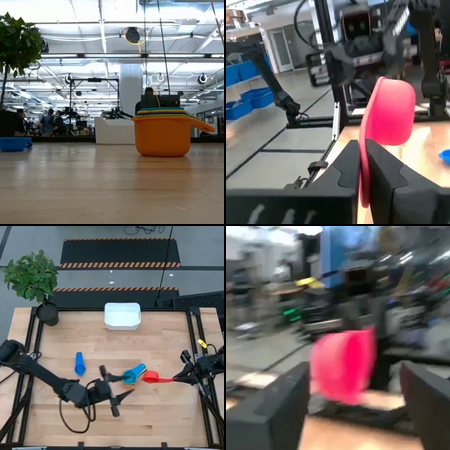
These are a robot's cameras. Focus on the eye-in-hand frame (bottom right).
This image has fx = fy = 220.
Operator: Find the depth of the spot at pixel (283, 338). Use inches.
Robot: 168.6 in
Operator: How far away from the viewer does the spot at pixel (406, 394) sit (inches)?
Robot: 3.9 in
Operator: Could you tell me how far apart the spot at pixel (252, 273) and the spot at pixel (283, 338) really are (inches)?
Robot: 57.3 in
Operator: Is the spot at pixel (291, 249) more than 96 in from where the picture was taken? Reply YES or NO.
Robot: YES
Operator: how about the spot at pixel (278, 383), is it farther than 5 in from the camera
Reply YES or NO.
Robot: NO
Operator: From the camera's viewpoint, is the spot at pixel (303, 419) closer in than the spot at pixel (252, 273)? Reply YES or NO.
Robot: YES
